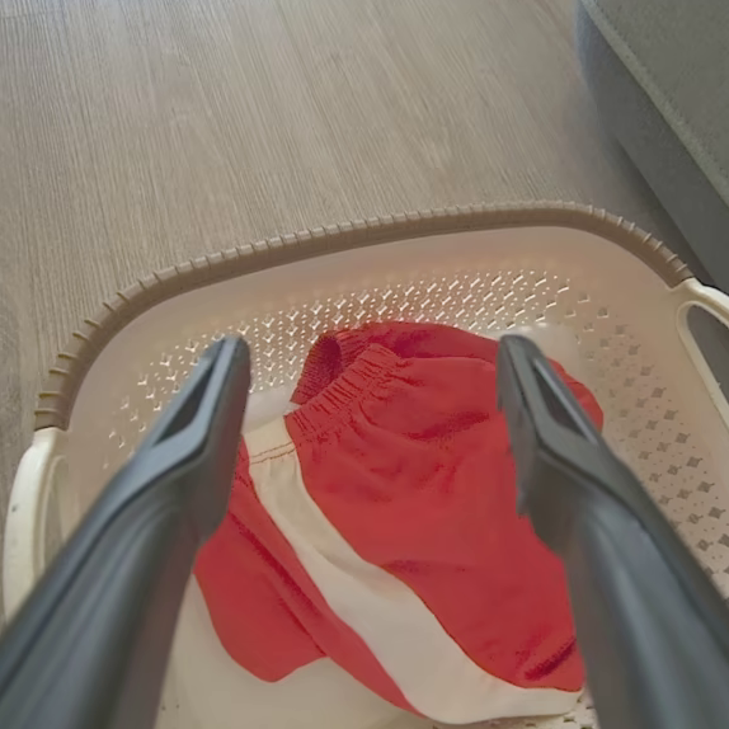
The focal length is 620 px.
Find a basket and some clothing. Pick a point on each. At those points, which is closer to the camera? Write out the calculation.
Basket: at (549, 272), depth ≈ 34.7 cm
Clothing: at (379, 568), depth ≈ 29.3 cm
Comparison: 29.3 < 34.7
Closer: clothing
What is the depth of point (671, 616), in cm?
6.5
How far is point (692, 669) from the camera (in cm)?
6.1
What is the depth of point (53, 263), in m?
0.43
